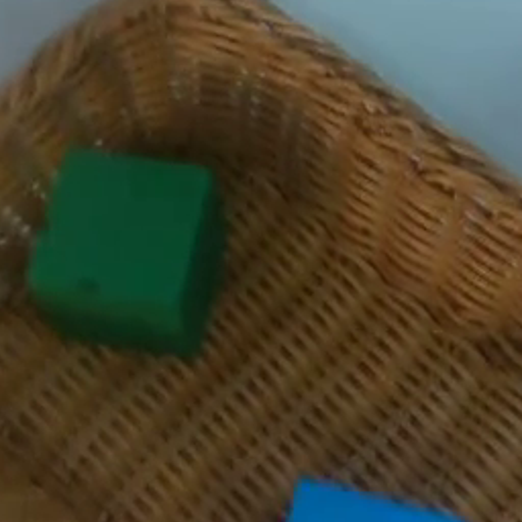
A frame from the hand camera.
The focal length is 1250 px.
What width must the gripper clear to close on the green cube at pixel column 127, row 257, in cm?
6.4cm or so.
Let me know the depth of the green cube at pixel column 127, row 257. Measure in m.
Close to 0.388m.
